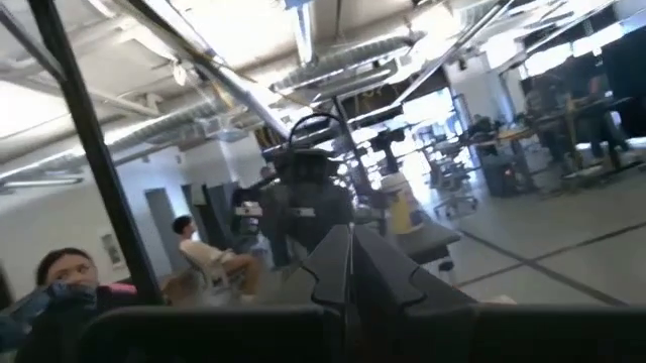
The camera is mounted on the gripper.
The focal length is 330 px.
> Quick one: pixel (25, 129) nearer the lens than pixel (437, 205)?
Yes
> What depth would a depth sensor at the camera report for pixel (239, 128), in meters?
About 5.05 m
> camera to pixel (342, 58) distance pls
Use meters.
About 4.51 m
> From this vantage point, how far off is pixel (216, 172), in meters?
About 5.06 m
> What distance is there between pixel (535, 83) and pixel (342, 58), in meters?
About 2.80 m
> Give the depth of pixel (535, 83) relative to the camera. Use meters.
About 4.64 m
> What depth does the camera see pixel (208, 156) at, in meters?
About 5.06 m
